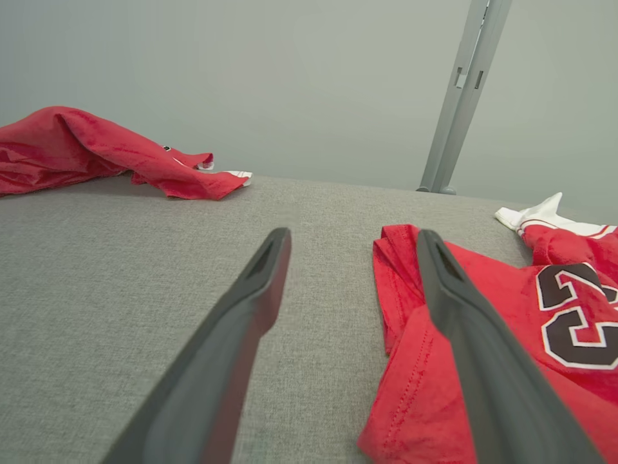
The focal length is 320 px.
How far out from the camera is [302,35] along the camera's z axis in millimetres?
566

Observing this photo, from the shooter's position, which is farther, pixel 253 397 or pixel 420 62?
pixel 420 62

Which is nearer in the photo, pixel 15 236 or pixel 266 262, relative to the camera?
pixel 266 262

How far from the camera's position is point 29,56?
2.024 ft

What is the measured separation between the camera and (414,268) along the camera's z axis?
25.0 centimetres

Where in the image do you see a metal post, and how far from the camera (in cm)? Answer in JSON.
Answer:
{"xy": [462, 97], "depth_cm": 61.1}

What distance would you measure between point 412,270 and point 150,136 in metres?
0.660

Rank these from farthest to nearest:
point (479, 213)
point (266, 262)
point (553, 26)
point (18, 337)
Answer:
point (553, 26) → point (479, 213) → point (18, 337) → point (266, 262)

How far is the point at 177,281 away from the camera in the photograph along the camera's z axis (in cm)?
24.7

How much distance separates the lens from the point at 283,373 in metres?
0.192

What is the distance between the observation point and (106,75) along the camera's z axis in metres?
0.631

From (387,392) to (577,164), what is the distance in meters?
0.813

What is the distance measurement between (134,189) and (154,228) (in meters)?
0.093

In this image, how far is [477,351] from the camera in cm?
6.5

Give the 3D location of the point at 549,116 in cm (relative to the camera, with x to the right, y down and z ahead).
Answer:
(51.9, -25.0, 61.2)

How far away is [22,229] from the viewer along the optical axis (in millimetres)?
294

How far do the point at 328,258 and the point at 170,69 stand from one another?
56.0 cm

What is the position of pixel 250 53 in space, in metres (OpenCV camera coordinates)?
(-0.111, -0.338, 0.591)
